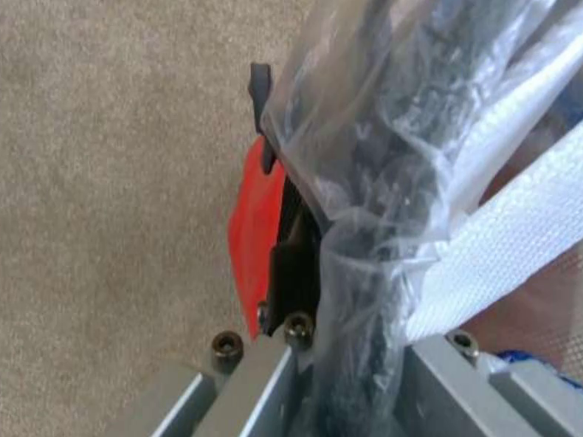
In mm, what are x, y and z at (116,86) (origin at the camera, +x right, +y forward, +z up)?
(-192, 394, 108)

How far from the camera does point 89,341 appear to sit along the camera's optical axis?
1.148 ft

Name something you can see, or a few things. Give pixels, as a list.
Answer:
- plastic liner (388, 141)
- red wall (252, 229)

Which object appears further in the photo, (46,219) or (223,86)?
(223,86)

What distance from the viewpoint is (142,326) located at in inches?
14.50

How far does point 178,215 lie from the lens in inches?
15.53

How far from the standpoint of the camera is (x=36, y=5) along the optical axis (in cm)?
38.2

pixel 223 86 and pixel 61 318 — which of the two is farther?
pixel 223 86

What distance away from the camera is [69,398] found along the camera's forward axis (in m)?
0.338

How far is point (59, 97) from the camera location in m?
0.375

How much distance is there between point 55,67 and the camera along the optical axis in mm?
378

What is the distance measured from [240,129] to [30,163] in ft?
0.718

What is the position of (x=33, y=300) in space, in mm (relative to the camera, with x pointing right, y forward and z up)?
(-250, 340, -60)

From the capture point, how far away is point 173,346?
0.379 m

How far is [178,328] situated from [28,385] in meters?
0.141

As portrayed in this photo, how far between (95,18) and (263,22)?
7.63 inches

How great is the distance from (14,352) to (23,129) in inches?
6.53

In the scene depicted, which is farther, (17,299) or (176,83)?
(176,83)
